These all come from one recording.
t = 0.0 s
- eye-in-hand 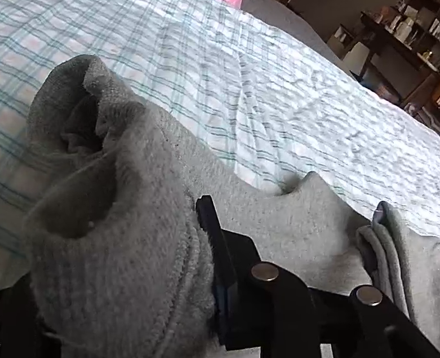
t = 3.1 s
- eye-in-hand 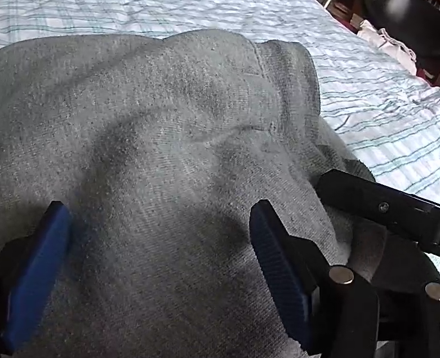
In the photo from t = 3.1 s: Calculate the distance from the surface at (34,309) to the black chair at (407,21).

140.7 cm

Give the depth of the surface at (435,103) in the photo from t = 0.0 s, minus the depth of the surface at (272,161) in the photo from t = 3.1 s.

224.5 cm

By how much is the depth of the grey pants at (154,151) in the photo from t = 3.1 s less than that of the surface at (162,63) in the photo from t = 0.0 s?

24.8 cm

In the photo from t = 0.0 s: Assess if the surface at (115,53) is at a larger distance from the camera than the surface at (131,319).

Yes

